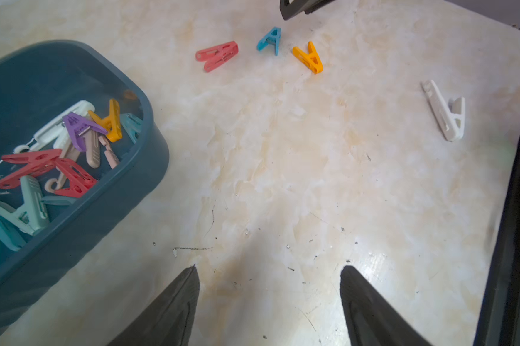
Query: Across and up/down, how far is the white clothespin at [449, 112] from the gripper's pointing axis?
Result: Go 21.3cm right and 4.0cm up.
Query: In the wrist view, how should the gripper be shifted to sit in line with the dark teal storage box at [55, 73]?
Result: About 21.0cm left and 7.9cm up.
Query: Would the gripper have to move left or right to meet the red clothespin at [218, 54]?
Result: It's left for the red clothespin at [218, 54].
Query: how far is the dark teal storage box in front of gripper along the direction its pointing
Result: 15.5cm from the fingertips.
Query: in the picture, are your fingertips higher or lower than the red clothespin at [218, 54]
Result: The fingertips are lower in the picture.
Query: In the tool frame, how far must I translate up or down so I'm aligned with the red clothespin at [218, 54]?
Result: It's 9.8cm up.
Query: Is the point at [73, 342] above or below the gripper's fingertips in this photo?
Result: In the photo, the point at [73, 342] is below the gripper's fingertips.
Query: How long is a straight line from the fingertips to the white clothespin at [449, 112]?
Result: Distance is 27.5cm.
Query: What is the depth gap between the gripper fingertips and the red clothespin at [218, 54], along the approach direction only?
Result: I'd say 22.9cm.
